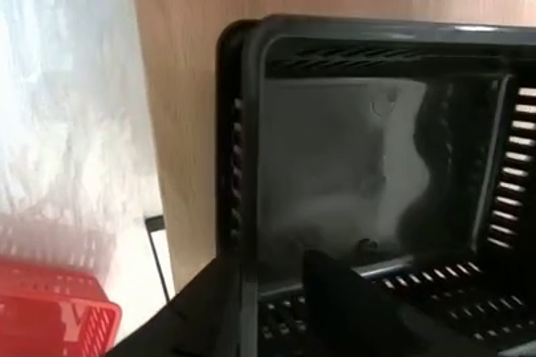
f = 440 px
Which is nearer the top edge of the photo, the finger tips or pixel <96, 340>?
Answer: The finger tips are nearer the top of the photo than pixel <96, 340>.
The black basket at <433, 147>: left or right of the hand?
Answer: It's right for the black basket at <433, 147>.
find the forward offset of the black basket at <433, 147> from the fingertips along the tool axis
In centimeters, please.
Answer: That'd be 9.9 centimeters.
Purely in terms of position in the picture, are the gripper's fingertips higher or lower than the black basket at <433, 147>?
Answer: In the picture, the gripper's fingertips appear lower than the black basket at <433, 147>.
